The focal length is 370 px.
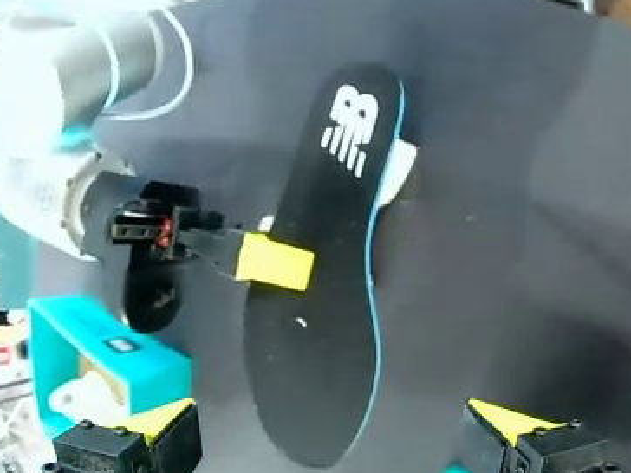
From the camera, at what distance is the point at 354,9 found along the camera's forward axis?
464 mm

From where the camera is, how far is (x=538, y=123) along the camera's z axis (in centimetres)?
36.3

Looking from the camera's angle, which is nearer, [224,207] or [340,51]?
[340,51]

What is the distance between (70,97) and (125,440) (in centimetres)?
30.2

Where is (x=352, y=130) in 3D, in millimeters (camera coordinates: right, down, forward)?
(22, -64, 214)

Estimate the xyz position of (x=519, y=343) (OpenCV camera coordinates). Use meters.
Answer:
(0.233, 0.119, 0.360)

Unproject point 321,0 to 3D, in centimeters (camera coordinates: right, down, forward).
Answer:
(0.5, -36.8, 48.7)

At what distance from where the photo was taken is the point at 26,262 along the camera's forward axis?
0.88 m

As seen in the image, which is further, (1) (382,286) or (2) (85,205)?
(1) (382,286)

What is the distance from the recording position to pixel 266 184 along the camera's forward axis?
50.3 cm

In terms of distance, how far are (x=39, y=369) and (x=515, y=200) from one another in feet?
2.99

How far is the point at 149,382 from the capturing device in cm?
45.6

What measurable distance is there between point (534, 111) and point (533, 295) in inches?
8.60

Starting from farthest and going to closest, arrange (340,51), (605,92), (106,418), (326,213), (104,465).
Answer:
1. (106,418)
2. (340,51)
3. (605,92)
4. (326,213)
5. (104,465)

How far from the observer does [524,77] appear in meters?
0.37

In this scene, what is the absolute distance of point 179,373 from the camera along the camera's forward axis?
1.696 ft

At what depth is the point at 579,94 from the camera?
0.34 meters

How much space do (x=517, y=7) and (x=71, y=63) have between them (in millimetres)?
520

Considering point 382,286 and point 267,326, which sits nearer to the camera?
point 267,326

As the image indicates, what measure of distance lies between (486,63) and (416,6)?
0.435ft

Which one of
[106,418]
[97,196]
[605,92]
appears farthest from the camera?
[106,418]

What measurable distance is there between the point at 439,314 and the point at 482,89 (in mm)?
280

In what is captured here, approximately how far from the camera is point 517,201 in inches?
14.64
